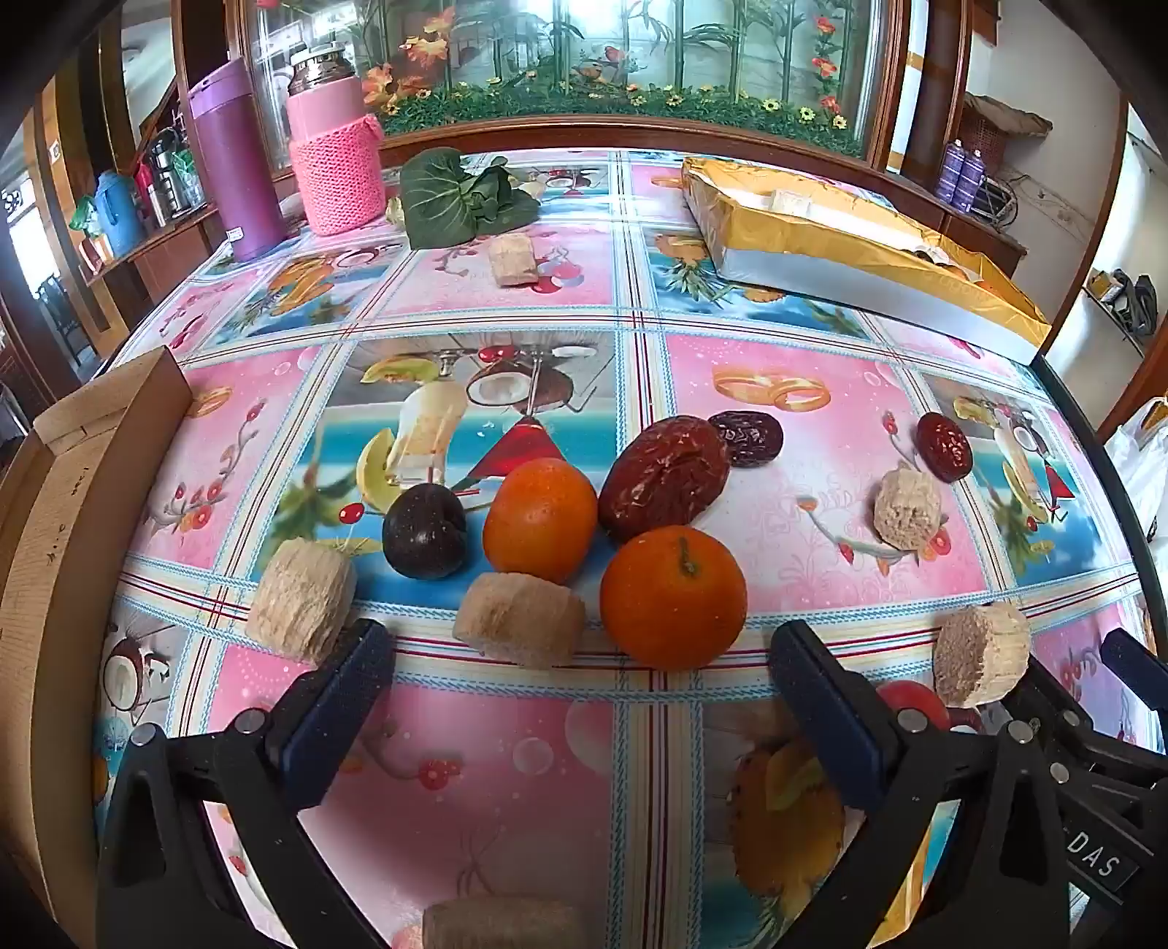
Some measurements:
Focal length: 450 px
Q1. Drawing a vertical line through the orange near (671, 588), how many of the pale beige chunk near (301, 601) and the orange near (671, 588) lie strictly to its right in the picture: one or none?
A1. none

Q2. To place a cup beside the large red date near (671, 472) on the side away from the pale beige chunk near (301, 601), should it go right or left of the large red date near (671, 472) in the image?
A2. right

